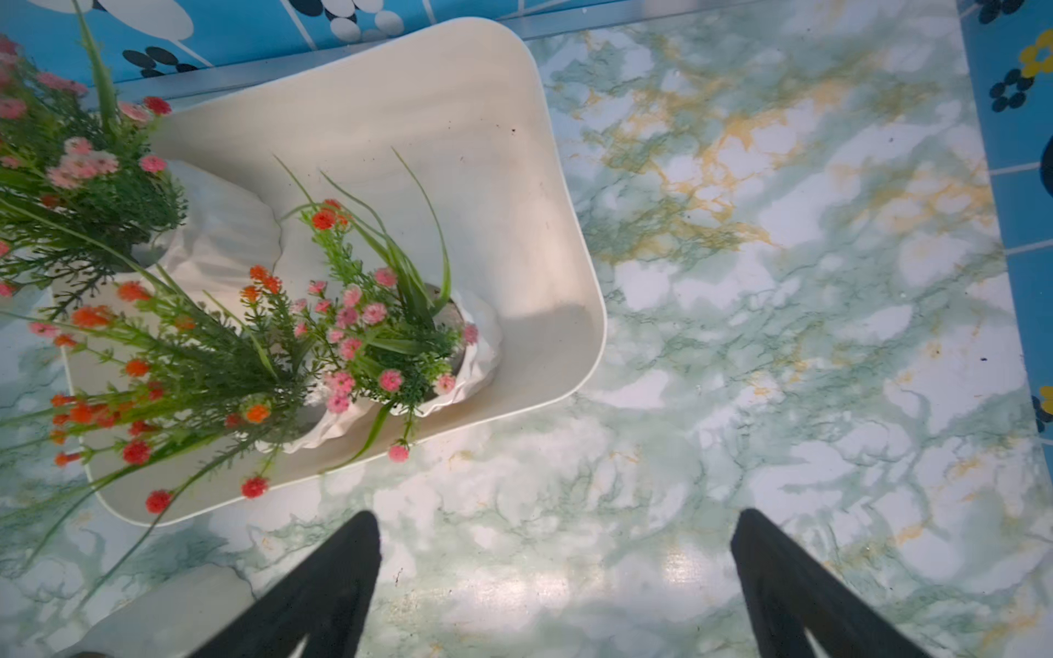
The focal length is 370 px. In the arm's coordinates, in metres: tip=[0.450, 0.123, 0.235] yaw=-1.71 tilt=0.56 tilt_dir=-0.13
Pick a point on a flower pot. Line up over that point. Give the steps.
Flower pot: pixel (228, 236)
Where the gripper would land: (549, 411)
Offset right in the image ≈ -0.241 m
Offset up in the image ≈ 0.124 m
Image right, in the arm's axes = (cos(yaw), sin(yaw)) = (cos(-1.71), sin(-1.71)) = (-0.139, -0.990)
Image up, in the arm's axes = (-sin(yaw), cos(yaw)) = (0.990, -0.139)
Move = offset right × image right + offset up × image up = -0.241 × (-0.139, -0.990) + 0.124 × (0.990, -0.139) = (0.156, 0.221) m
Target = tip + move = (0.450, 0.123) + (0.156, 0.221) = (0.606, 0.344) m
Distance to move = √(0.156² + 0.221²) = 0.271 m
Lined up to begin with (within 0.02 m)? 0.271 ≥ 0.02, so no
